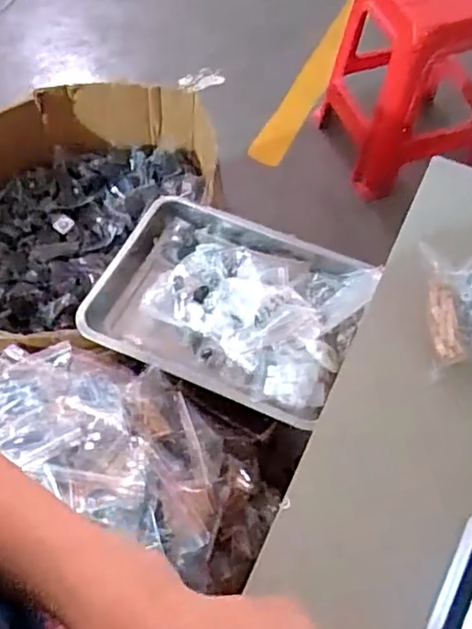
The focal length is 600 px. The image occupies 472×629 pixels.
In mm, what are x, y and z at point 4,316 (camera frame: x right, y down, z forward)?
(-435, 4, 1129)

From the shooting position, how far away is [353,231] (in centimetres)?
178.1

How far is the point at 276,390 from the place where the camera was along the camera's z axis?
810 millimetres

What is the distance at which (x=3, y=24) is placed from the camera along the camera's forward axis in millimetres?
2247

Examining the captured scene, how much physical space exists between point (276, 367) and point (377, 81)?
1281mm

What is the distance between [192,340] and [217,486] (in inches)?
8.68

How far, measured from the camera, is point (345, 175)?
178.4 cm

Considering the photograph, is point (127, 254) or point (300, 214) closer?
point (127, 254)

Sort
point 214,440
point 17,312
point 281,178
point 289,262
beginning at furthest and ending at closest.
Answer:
point 281,178 → point 17,312 → point 289,262 → point 214,440

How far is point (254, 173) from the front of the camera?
1.868m

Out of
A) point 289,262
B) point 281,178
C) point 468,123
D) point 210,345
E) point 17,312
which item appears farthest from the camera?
point 281,178

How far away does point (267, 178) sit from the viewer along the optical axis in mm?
1854

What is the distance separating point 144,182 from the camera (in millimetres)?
1298

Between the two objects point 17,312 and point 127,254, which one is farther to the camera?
point 17,312

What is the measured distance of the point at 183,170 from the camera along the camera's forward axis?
50.63 inches

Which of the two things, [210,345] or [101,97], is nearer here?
[210,345]

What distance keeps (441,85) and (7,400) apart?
138.2 centimetres

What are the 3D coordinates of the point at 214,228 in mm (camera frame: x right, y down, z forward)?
(-35, -142, 998)

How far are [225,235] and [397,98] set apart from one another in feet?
2.930

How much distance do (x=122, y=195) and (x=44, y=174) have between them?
0.172 m

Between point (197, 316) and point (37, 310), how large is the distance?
1.305 feet

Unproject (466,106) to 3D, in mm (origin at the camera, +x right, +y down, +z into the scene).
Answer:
(621, -560, 1636)

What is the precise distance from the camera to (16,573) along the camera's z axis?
0.279 meters
